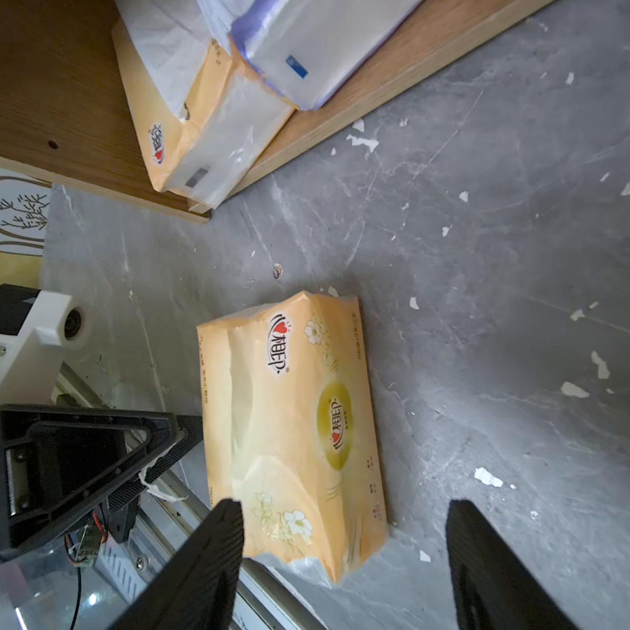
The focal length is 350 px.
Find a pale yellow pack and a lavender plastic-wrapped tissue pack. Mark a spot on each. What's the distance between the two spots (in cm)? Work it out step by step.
Pale yellow pack: pixel (287, 414), depth ≈ 16.8 cm
Lavender plastic-wrapped tissue pack: pixel (305, 42), depth ≈ 16.3 cm
Offset in the image plane ≈ 16.1 cm
Depth offset = 16.8 − 16.3 = 0.5 cm
Distance = √(offset in the image plane² + depth offset²) = √(16.1² + 0.5²) = 16.1 cm
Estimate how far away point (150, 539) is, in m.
0.32
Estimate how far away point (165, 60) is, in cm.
19.2
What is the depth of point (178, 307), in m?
0.31
